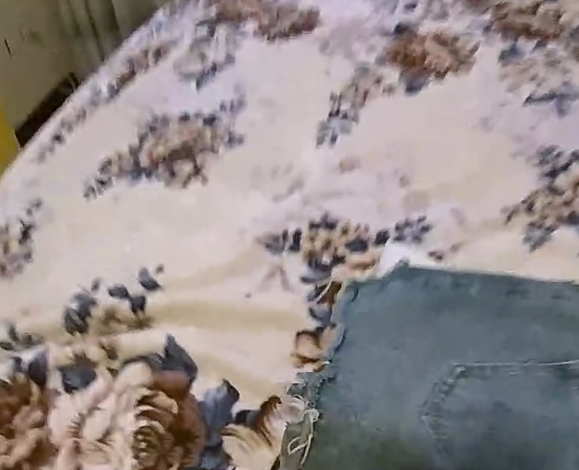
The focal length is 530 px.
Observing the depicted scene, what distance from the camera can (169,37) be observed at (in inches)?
28.41

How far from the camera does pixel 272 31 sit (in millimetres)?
676

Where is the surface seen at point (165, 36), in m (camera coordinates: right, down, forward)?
(-0.195, -0.294, 0.731)

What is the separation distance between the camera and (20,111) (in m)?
1.477

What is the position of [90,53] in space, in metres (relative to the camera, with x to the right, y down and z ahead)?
(-0.663, -0.592, 1.551)

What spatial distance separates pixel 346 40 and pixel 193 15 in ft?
0.938

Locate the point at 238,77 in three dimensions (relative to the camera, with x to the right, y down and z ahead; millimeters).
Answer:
(-64, -181, 590)

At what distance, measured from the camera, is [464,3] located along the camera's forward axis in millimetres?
698

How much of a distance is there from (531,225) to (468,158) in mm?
91

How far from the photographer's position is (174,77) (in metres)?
0.617

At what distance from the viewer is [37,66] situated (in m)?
1.499

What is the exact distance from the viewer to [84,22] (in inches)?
57.99

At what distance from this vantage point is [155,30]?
760mm

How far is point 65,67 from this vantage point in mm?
1610

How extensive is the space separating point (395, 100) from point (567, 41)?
0.301m
